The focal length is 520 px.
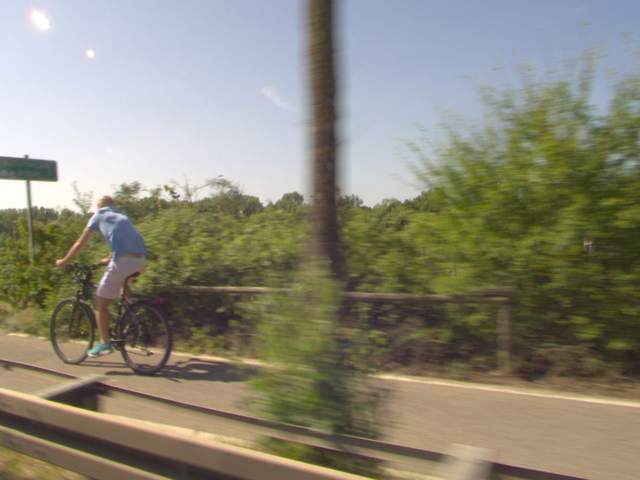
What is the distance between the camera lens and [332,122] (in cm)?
243

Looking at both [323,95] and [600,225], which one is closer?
[323,95]

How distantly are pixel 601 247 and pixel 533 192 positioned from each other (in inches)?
30.3

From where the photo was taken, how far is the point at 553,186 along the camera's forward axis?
4834mm

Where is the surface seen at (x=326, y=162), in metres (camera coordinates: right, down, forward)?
(0.03, -0.34, 2.42)

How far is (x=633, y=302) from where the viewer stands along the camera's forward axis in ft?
15.4

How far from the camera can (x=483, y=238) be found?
18.5ft

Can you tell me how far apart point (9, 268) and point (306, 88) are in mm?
7582

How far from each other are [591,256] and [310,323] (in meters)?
2.73

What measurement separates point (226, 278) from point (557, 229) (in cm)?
374

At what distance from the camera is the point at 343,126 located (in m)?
2.44

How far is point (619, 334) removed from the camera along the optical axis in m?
4.74

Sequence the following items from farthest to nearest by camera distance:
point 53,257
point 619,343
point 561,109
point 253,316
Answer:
point 53,257, point 253,316, point 561,109, point 619,343

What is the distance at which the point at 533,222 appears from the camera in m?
5.26

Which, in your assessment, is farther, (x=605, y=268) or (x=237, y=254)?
(x=237, y=254)

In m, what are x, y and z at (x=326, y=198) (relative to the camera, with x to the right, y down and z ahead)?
(0.03, -0.19, 2.44)

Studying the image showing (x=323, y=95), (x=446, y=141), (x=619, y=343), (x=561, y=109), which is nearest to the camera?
(x=323, y=95)

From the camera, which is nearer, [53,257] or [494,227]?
[494,227]

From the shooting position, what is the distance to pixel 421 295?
512cm

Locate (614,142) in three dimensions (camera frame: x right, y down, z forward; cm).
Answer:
(248, -79, 469)

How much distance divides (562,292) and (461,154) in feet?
6.08

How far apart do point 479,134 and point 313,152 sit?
3360 mm

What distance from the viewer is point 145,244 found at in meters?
5.08
